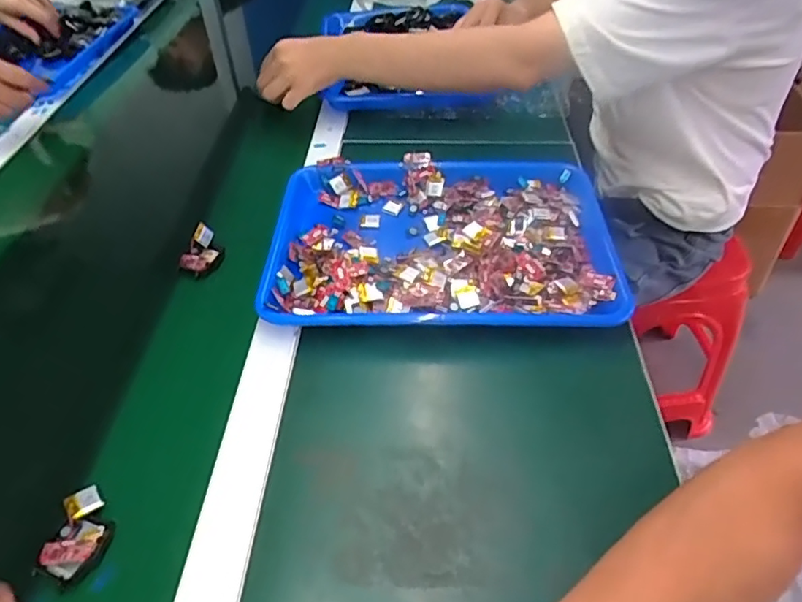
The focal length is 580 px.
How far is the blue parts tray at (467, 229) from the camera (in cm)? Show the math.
Edges: (254, 301), (634, 301)
Physical size: about 38.8 cm
Apparent size = 634 - 254 = 380 px
Depth = focal length * physical size / apparent size = 580 * 38.8 / 380 = 59.2 cm
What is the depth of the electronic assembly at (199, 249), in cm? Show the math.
Edges: (206, 224), (182, 270)
Physical size: about 5.4 cm
Apparent size = sqrt((206 - 182)^2 + (270 - 224)^2) = 52 px
Depth = focal length * physical size / apparent size = 580 * 5.4 / 52 = 60.2 cm
